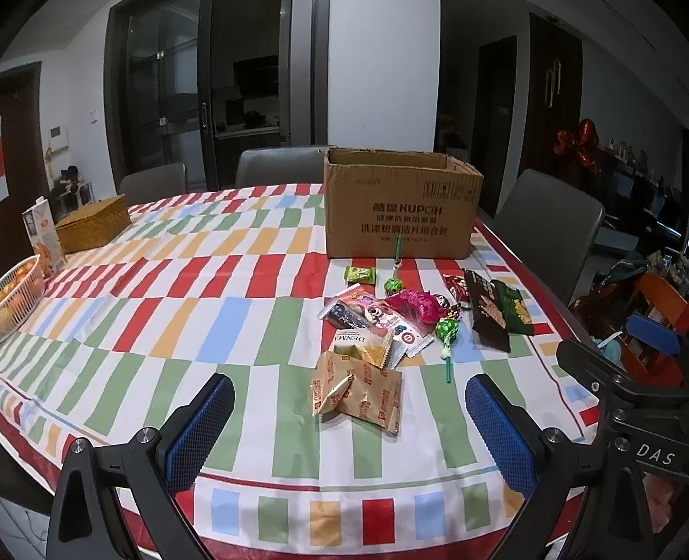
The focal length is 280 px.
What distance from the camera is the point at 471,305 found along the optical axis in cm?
30.7

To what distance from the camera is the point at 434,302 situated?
306mm

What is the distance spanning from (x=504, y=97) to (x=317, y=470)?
11.086ft

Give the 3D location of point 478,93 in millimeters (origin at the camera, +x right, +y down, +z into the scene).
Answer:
(1614, -2321, 2617)

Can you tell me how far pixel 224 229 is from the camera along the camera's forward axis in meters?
0.545

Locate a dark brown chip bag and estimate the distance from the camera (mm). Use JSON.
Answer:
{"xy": [488, 310], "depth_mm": 297}

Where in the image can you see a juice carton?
[44,241]

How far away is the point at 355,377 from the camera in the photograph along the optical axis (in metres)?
0.210

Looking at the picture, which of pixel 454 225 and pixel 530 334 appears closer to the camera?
pixel 530 334

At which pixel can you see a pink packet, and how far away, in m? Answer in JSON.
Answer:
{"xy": [415, 305], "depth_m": 0.300}

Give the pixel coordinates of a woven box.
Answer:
(94,225)

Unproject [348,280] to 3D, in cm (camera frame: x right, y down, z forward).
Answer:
(0.6, 0.0, 37.9)

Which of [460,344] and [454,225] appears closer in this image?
[460,344]

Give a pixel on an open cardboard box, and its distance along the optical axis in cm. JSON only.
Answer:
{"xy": [401, 204], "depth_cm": 38.4}

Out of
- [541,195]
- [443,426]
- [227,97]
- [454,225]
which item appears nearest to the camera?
[443,426]

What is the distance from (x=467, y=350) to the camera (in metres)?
0.280

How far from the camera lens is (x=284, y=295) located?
14.15 inches

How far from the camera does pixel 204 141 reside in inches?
57.26

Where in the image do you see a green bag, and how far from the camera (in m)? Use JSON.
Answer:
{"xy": [514, 305], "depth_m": 0.314}

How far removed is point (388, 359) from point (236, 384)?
150 millimetres

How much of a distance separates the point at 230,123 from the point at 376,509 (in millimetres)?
4155

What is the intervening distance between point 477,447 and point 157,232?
71.5 cm

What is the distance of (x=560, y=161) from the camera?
1.934 metres
